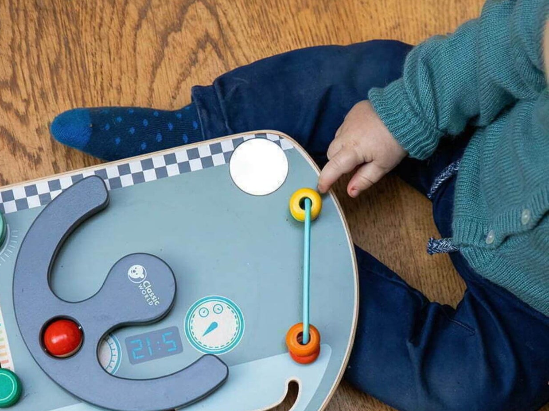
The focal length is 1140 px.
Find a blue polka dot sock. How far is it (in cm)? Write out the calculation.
Position in the image: (125, 130)
Endpoints: (51, 132), (199, 128)
Span in the image = sqrt((199 - 51)^2 + (132 - 128)^2) = 148 px
Actual span ≈ 12.7 cm
Depth = focal length * actual span / span in the image = 1140 * 12.7 / 148 = 97.8 cm
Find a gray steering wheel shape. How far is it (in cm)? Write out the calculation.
Position in the image: (101, 312)
Endpoints: (36, 218), (167, 410)
Span in the image = sqrt((167 - 36)^2 + (410 - 218)^2) = 232 px
Actual span ≈ 18.3 cm
Depth = focal length * actual span / span in the image = 1140 * 18.3 / 232 = 89.9 cm
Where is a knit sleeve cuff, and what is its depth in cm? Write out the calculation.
Position in the image: (404, 120)
Endpoints: (377, 87), (430, 154)
Span in the image = sqrt((430 - 377)^2 + (154 - 87)^2) = 85 px
Actual span ≈ 7.0 cm
Depth = focal length * actual span / span in the image = 1140 * 7.0 / 85 = 93.9 cm
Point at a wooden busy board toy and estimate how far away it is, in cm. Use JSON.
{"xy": [144, 317], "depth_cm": 90.3}
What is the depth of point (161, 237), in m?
0.925
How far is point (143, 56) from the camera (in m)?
1.044
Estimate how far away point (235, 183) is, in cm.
93.3
